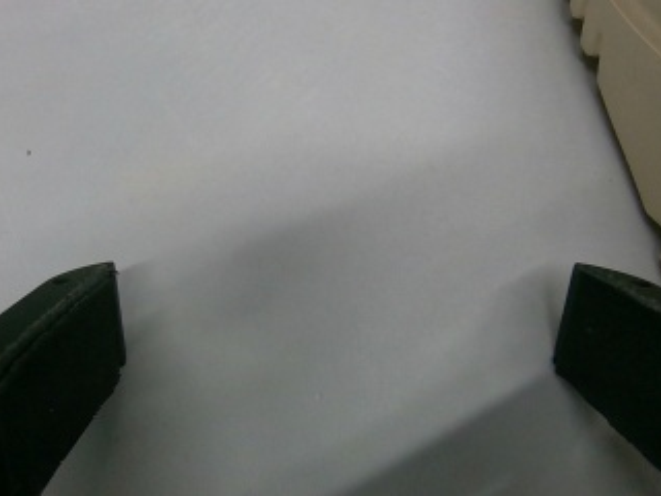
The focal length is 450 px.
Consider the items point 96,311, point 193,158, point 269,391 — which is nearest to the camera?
point 96,311

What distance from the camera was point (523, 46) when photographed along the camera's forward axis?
0.15 meters

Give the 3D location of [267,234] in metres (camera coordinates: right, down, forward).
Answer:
(-0.017, -0.004, 0.117)

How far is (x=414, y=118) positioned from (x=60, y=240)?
0.10 meters

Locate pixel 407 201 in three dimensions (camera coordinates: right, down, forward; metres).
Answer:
(0.021, -0.013, 0.123)

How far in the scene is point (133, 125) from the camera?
0.13 meters

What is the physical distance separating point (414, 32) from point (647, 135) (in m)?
0.07

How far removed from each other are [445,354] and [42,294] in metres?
0.09

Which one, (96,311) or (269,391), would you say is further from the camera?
(269,391)

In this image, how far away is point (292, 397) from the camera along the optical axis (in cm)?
10.2

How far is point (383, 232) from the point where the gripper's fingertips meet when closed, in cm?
1.8

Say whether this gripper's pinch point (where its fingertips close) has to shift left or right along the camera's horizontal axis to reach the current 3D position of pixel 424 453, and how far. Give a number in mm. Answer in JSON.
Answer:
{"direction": "right", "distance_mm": 19}

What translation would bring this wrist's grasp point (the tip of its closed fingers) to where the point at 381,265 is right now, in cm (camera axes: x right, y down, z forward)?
(1.1, -0.3, 0.2)

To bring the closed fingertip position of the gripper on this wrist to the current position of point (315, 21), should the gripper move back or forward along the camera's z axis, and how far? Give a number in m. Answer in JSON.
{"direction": "forward", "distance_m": 0.032}

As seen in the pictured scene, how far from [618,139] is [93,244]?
150 mm

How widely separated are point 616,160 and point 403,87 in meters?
0.06

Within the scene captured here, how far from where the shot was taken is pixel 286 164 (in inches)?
4.92

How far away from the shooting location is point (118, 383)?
0.10 meters

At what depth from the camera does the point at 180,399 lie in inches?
3.96

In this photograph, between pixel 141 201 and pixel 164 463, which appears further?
pixel 141 201

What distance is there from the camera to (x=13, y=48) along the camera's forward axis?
13.7 cm

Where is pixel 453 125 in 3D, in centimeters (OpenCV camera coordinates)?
(3.6, -3.6, 13.3)

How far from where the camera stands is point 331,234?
0.387 ft

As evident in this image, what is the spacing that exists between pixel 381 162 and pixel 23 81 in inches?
4.43

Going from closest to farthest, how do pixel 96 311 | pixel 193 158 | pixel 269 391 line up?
pixel 96 311
pixel 269 391
pixel 193 158

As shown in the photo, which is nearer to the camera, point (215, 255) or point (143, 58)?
point (215, 255)

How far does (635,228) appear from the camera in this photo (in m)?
0.12
